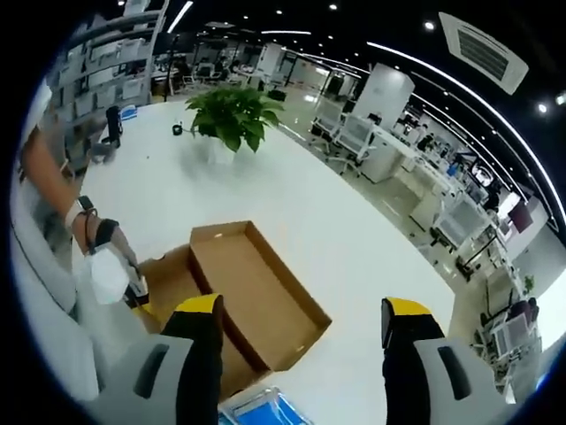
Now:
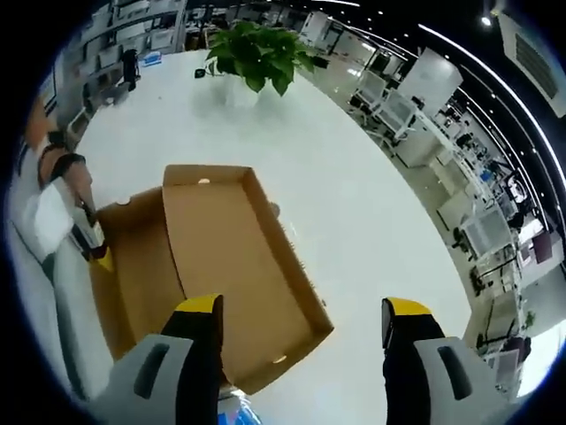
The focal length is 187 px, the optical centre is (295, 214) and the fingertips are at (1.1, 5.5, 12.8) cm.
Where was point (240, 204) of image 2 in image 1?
[248, 248]
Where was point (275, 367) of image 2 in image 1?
[296, 354]
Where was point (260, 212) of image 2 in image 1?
[264, 252]
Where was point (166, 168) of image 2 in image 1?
[192, 230]
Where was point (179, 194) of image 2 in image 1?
[204, 248]
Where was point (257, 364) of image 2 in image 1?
[286, 353]
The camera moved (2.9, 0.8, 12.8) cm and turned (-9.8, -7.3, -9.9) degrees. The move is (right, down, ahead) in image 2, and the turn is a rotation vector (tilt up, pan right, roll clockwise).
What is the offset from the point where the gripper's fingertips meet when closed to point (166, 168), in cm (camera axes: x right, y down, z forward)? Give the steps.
In image 1: (192, 230)
Lens distortion: too large to triangulate
Depth by eye ≈ 21.0 cm
Right of the camera ≈ -18.1 cm
Down from the camera ≈ -6.5 cm
Offset = (right, down, depth) - fingertips = (-18.1, -6.5, 21.0) - (1.1, 5.5, 12.8) = (-19.2, -12.0, 8.2) cm
If I closed now, would that point be between the fingertips? no
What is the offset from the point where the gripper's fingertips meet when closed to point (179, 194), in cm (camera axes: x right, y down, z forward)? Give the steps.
In image 1: (204, 248)
Lens distortion: too large to triangulate
Depth by eye ≈ 23.7 cm
Right of the camera ≈ -17.3 cm
Down from the camera ≈ -3.1 cm
Offset = (right, down, depth) - fingertips = (-17.3, -3.1, 23.7) - (1.1, 5.5, 12.8) = (-18.4, -8.6, 10.9) cm
If I closed now, would that point be between the fingertips? no
